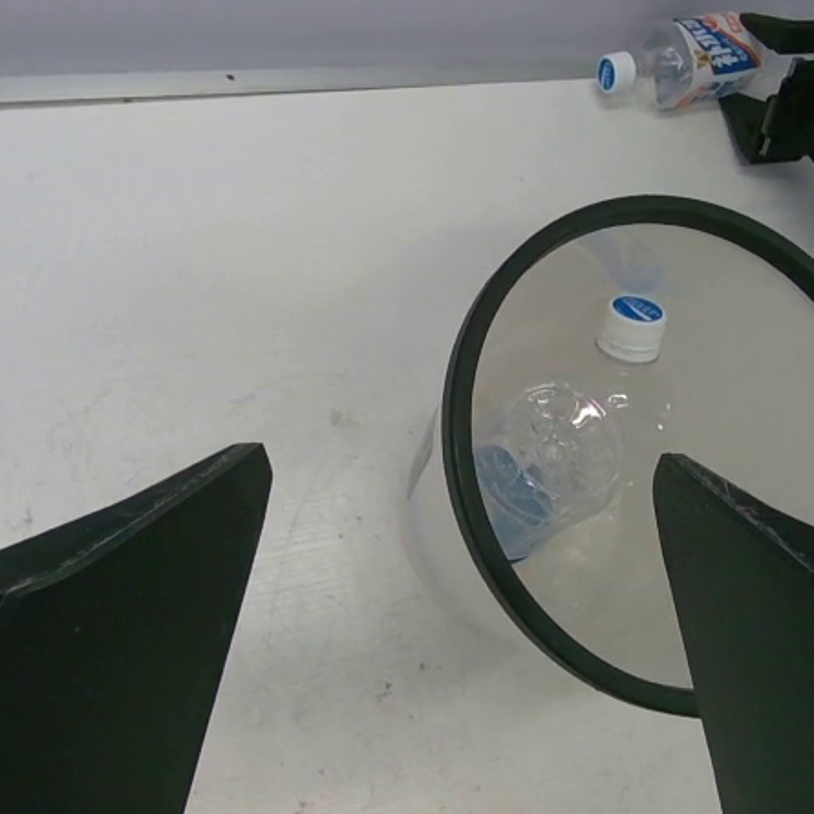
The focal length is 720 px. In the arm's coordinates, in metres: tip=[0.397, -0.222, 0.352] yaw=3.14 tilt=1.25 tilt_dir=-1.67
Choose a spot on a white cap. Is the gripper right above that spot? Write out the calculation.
White cap: pixel (630, 337)
Where the gripper would land: (340, 583)
Gap right in the image ≈ 0.116 m
Gap up in the image ≈ 0.104 m
Image right, in the arm's axes = (cos(yaw), sin(yaw)) = (cos(3.14), sin(3.14)) = (-1.000, 0.002)
Image up, in the arm's axes = (-sin(yaw), cos(yaw)) = (-0.002, -1.000)
Move = gap right * image right + gap up * image up = 0.116 * (-1.000, 0.002) + 0.104 * (-0.002, -1.000) = (-0.116, -0.104) m
Goal = tip + move = (0.397, -0.222) + (-0.116, -0.104) = (0.281, -0.326) m
Distance to move = sqrt((-0.116)^2 + (-0.104)^2) = 0.156 m
Lined up (within 0.02 m)? 0.156 >= 0.02, so no
